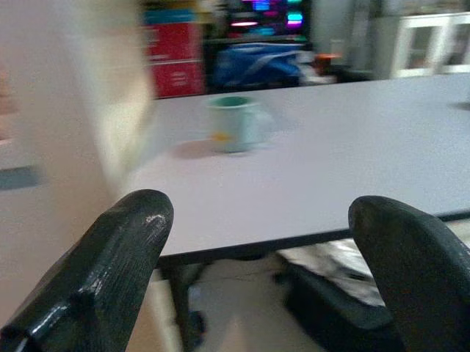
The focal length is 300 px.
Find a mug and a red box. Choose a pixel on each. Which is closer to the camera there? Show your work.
Mug: at (239, 120), depth ≈ 46.5 cm
Red box: at (177, 78), depth ≈ 91.9 cm
Depths: 46.5 < 91.9
Closer to the camera: mug
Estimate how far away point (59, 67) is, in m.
0.318
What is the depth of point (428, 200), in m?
0.353
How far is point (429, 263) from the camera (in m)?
0.066
